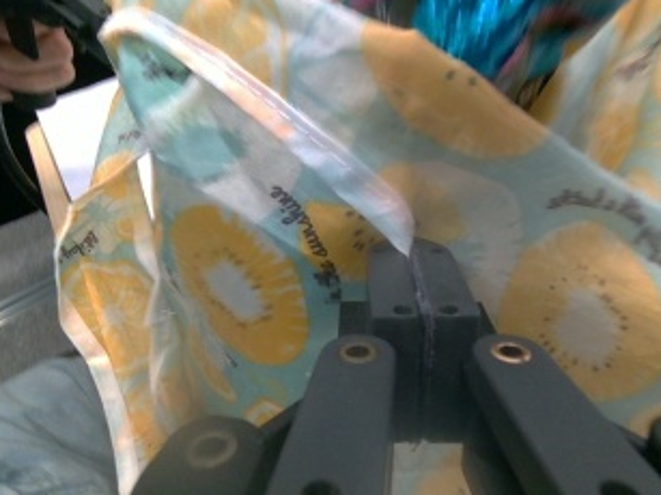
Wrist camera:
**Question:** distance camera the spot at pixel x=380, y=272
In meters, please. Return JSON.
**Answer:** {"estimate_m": 0.092}

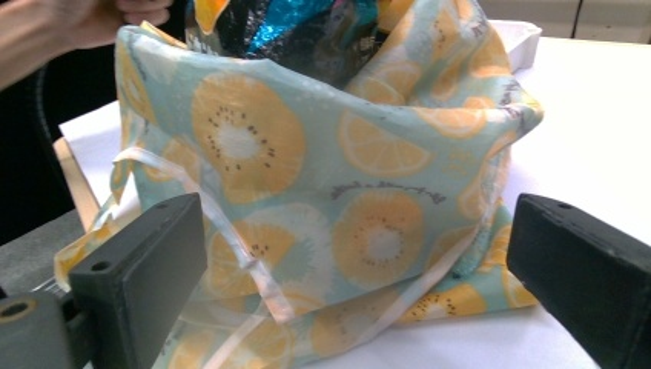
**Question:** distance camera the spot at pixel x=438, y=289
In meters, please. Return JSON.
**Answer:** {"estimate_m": 0.172}

